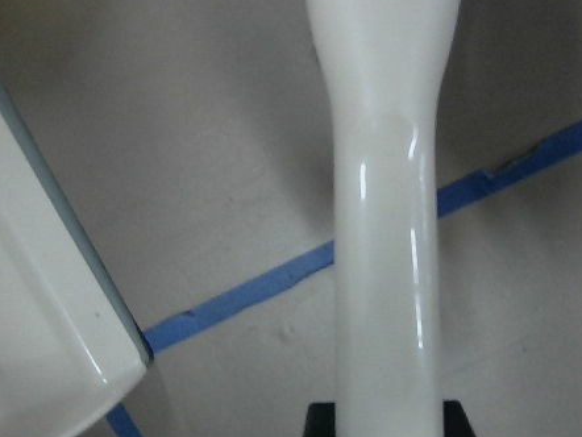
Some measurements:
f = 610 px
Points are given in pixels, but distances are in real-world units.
The spot at pixel (x=115, y=283) and the spot at pixel (x=231, y=291) sit about 0.047 m from each other.
The spot at pixel (x=166, y=359) is at a depth of 0.249 m.
From the viewpoint of this photo, the spot at pixel (x=19, y=402) is 0.264 m away.
Between the spot at pixel (x=73, y=258) and the spot at pixel (x=391, y=215), the one lying at greater depth is the spot at pixel (x=73, y=258).
